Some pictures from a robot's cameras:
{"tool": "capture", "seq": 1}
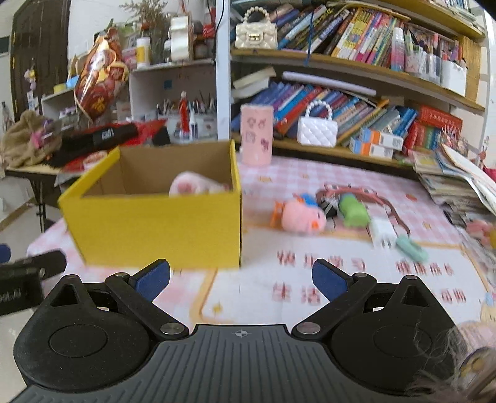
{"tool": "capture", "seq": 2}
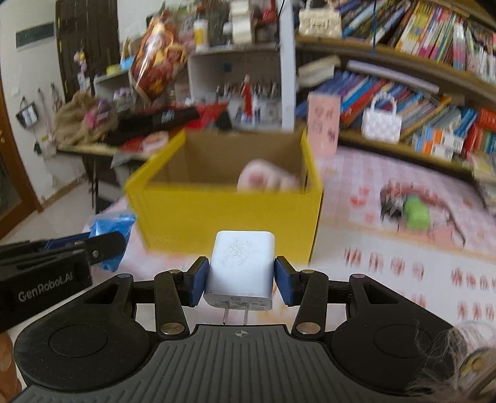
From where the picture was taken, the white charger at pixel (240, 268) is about 0.13 m away.
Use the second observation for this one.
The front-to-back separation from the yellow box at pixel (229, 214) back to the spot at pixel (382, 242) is 0.05 m.
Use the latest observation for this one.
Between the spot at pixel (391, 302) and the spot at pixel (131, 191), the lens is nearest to the spot at pixel (391, 302).
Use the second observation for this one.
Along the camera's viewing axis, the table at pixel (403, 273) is 0.27 m out.
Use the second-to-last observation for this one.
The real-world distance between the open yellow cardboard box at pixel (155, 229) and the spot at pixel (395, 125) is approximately 0.78 m.
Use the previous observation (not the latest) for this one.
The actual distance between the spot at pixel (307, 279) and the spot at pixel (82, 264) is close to 0.34 m.
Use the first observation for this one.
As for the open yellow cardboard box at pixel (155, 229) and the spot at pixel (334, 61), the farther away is the spot at pixel (334, 61).
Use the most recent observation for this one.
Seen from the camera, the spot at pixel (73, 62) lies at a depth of 1.40 m.
